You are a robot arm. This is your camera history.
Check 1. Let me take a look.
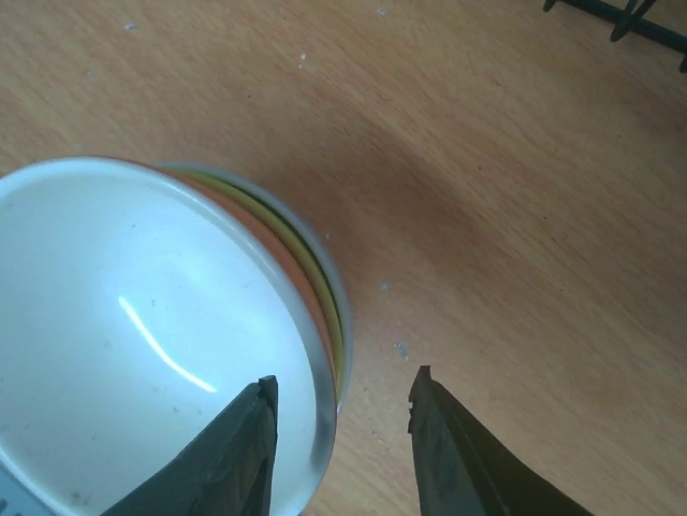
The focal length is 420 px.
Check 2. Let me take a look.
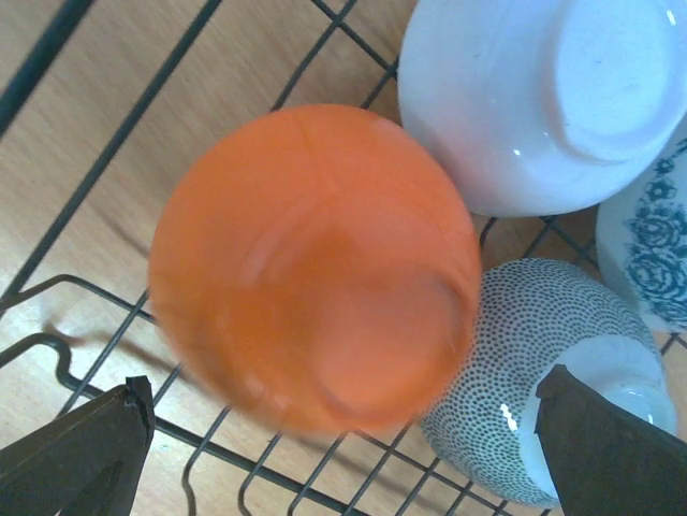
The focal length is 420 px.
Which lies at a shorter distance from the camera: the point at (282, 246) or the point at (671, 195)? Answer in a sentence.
Looking at the point at (282, 246) and the point at (671, 195), what sits nearer the lens is the point at (282, 246).
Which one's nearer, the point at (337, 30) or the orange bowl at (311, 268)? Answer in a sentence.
Between the point at (337, 30) and the orange bowl at (311, 268), the one closer to the camera is the orange bowl at (311, 268).
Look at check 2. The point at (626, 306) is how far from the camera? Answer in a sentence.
Judging by eye, the point at (626, 306) is 179 millimeters from the camera.
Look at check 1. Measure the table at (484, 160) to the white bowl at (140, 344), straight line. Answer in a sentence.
The actual distance between the table at (484, 160) and the white bowl at (140, 344) is close to 158 millimeters.
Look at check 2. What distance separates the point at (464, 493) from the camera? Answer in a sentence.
Relative to the camera, the point at (464, 493) sits at a depth of 232 millimeters.
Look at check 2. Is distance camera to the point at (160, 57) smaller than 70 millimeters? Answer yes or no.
No.
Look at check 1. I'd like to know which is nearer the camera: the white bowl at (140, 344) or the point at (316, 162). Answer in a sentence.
From the camera's viewpoint, the closer of the white bowl at (140, 344) and the point at (316, 162) is the white bowl at (140, 344).
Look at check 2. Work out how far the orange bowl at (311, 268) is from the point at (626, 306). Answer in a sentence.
The orange bowl at (311, 268) and the point at (626, 306) sit about 149 millimeters from each other.
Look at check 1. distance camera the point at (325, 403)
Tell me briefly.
The point at (325, 403) sits 103 millimeters from the camera.
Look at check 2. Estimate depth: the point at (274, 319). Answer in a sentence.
The point at (274, 319) has a depth from the camera of 109 millimeters.
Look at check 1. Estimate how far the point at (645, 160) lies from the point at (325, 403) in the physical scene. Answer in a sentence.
The segment joining the point at (325, 403) and the point at (645, 160) has a length of 165 millimeters.
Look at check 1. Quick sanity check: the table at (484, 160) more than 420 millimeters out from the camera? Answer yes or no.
No.
